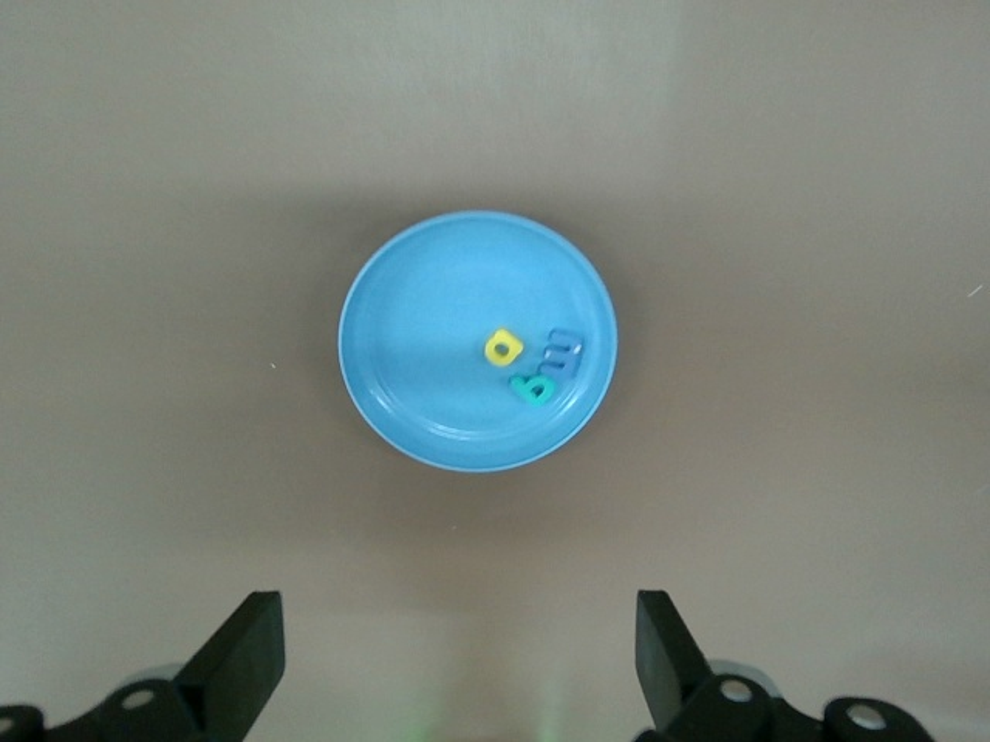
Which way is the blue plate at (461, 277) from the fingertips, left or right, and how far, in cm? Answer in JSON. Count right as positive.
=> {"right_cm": -1.7}
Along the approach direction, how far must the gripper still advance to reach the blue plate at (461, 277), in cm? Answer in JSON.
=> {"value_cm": 27.1}
